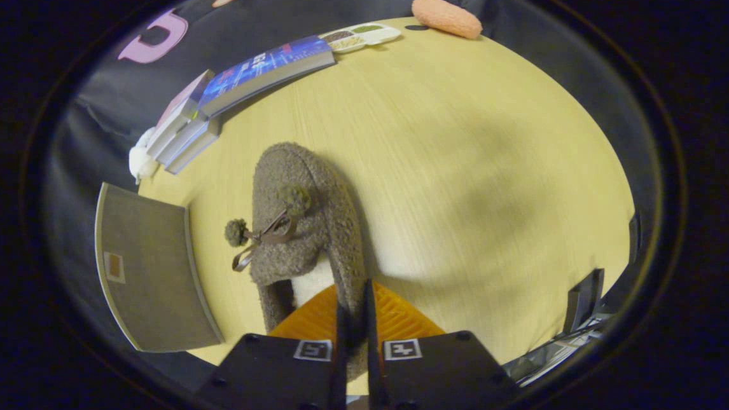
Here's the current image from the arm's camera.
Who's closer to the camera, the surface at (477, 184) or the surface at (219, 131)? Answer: The surface at (477, 184)
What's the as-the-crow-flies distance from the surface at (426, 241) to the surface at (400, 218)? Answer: Roughly 3.3 cm
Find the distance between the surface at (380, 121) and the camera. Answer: Roughly 21.9 cm
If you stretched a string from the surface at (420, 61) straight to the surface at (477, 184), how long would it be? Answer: Roughly 24.0 cm
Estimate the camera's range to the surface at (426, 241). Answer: Roughly 17.4 cm
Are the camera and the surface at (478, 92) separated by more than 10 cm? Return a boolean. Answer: True
